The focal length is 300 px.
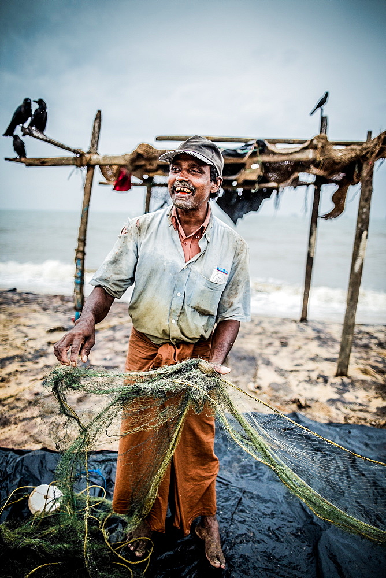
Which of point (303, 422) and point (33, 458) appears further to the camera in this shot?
point (303, 422)

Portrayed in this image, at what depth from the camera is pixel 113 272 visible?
1987 millimetres

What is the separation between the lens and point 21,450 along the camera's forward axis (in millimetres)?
2719

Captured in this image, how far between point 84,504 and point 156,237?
1.91 metres

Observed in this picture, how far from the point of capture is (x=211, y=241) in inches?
80.9

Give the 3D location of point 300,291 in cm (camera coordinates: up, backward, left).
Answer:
(-11, -1317, -467)

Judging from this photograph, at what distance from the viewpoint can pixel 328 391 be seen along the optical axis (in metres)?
4.25

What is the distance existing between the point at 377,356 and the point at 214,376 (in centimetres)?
509

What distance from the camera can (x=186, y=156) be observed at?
193 centimetres

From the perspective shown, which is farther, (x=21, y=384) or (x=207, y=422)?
(x=21, y=384)

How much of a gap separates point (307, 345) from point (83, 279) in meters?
4.59

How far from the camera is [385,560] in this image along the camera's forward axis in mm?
2021

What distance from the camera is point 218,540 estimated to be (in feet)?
6.83

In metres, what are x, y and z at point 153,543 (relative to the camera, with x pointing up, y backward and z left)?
(-1.77, -2.12, 0.27)

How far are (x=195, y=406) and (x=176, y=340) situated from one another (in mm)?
467

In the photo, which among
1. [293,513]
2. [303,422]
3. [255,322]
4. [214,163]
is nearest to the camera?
[214,163]

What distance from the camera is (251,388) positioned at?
4.25 m

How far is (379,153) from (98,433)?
4718 millimetres

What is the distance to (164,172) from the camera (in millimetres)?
4957

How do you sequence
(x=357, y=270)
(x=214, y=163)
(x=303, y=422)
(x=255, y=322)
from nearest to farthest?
(x=214, y=163) < (x=303, y=422) < (x=357, y=270) < (x=255, y=322)

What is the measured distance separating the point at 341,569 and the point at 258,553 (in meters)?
0.52

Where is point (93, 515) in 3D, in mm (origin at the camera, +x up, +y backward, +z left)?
(-1672, -2248, 732)

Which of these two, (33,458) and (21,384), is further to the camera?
(21,384)
